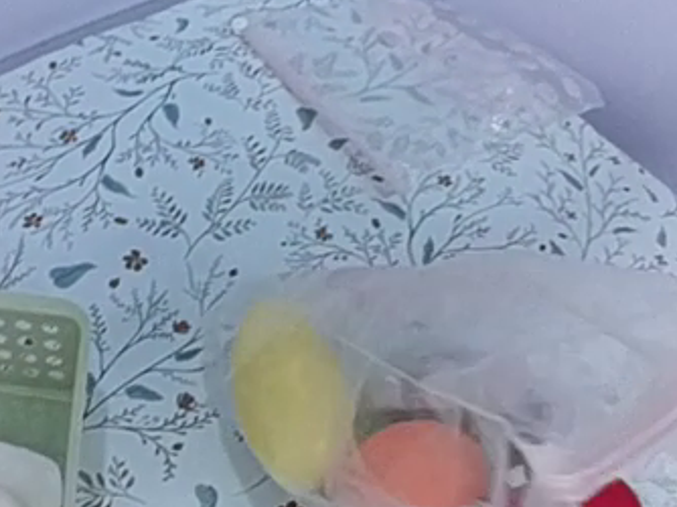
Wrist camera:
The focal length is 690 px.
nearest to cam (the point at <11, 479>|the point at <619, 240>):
point at <11, 479>
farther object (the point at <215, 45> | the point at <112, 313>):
point at <215, 45>
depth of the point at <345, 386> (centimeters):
32.1
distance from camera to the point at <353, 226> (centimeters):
53.4
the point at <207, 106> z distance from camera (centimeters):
57.7
